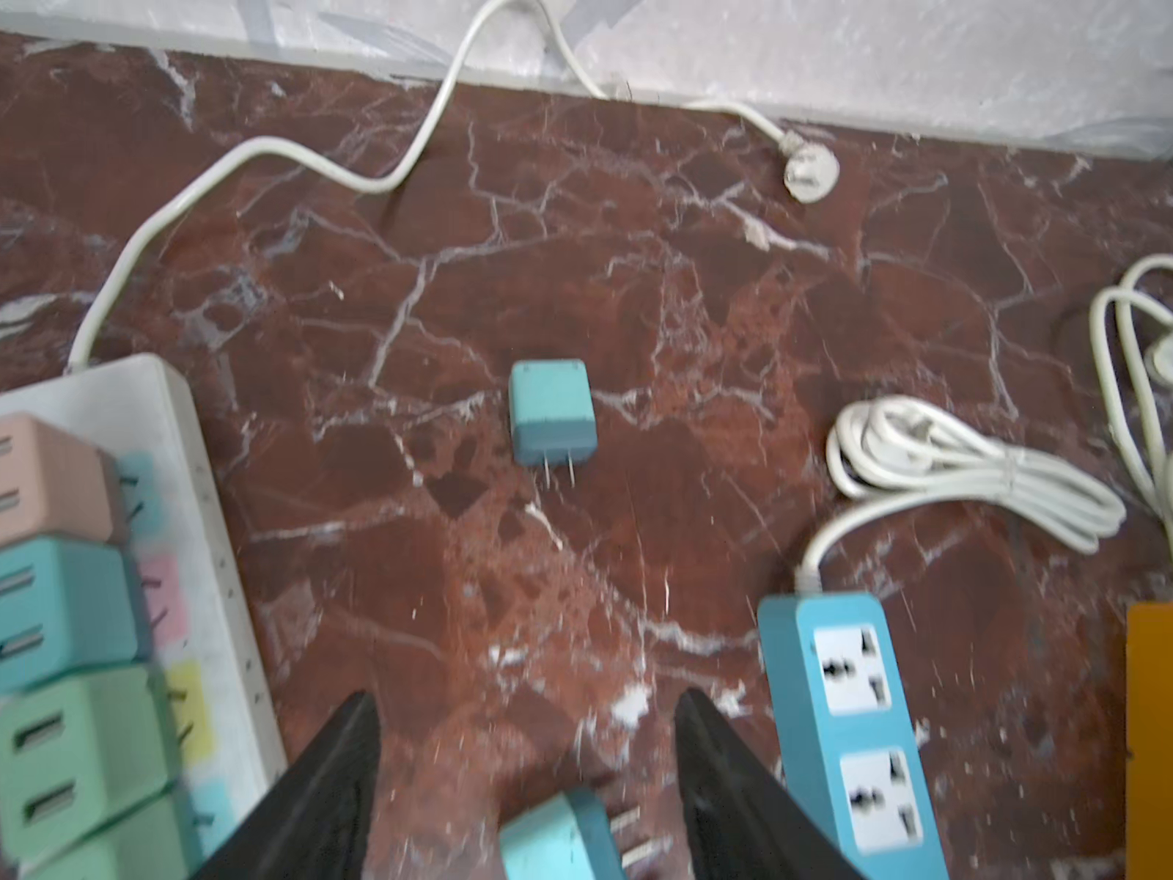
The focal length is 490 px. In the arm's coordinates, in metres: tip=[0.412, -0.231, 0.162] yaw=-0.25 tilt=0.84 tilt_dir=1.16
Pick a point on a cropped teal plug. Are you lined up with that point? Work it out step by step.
Cropped teal plug: at (542, 838)
Spot straight below the gripper: (471, 666)
Gap right in the image ≈ 0.029 m
Gap up in the image ≈ -0.060 m
Image right, in the arm's axes = (cos(yaw), sin(yaw)) = (cos(-0.25), sin(-0.25)) = (0.969, -0.247)
Image up, in the arm's axes = (-sin(yaw), cos(yaw)) = (0.247, 0.969)
Move = gap right * image right + gap up * image up = 0.029 * (0.969, -0.247) + (-0.060) * (0.247, 0.969) = (0.013, -0.065) m
Goal = tip + move = (0.412, -0.231) + (0.013, -0.065) = (0.425, -0.296) m
Length of the move = sqrt(0.013^2 + (-0.065)^2) = 0.066 m
Lined up (within 0.02 m)? 0.066 >= 0.02, so no
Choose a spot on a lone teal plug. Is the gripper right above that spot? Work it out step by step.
Lone teal plug: at (548, 413)
Spot straight below the gripper: (471, 666)
Gap right in the image ≈ 0.033 m
Gap up in the image ≈ 0.112 m
Image right, in the arm's axes = (cos(yaw), sin(yaw)) = (cos(-0.25), sin(-0.25)) = (0.969, -0.247)
Image up, in the arm's axes = (-sin(yaw), cos(yaw)) = (0.247, 0.969)
Move = gap right * image right + gap up * image up = 0.033 * (0.969, -0.247) + 0.112 * (0.247, 0.969) = (0.060, 0.100) m
Goal = tip + move = (0.412, -0.231) + (0.060, 0.100) = (0.472, -0.131) m
Length of the move = sqrt(0.060^2 + 0.100^2) = 0.117 m
Lined up (within 0.02 m)? 0.117 >= 0.02, so no
